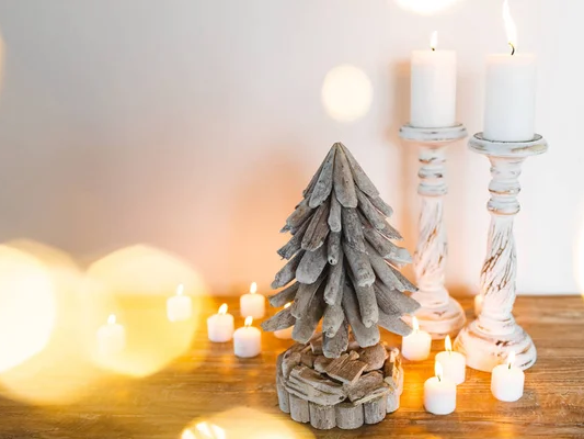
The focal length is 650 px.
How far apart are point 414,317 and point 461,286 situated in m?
0.24

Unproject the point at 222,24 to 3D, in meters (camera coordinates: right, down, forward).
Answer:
(-0.13, -0.37, 1.26)

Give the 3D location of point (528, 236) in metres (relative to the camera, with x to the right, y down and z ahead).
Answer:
(0.48, 0.03, 1.33)

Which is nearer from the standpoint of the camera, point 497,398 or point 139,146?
point 497,398

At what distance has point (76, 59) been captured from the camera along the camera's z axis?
1.30 metres

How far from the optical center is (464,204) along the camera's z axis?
1.32m

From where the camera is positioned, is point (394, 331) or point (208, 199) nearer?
point (394, 331)

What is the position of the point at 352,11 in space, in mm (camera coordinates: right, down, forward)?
(114, -392, 1237)

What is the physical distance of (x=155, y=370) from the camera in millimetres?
1109

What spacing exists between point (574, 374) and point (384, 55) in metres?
0.66

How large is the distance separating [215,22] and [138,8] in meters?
0.15

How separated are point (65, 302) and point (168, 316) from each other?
244mm

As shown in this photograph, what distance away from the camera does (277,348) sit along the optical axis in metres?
1.19

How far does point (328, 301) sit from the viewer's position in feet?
3.17

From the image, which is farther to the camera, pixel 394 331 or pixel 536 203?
pixel 536 203

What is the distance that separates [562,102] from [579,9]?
0.17 meters

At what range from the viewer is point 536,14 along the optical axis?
1.21 meters

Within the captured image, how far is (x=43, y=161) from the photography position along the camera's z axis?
136 cm

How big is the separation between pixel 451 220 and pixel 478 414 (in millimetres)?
465

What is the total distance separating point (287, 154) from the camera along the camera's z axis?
1.32 metres

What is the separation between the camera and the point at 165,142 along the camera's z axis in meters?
1.33
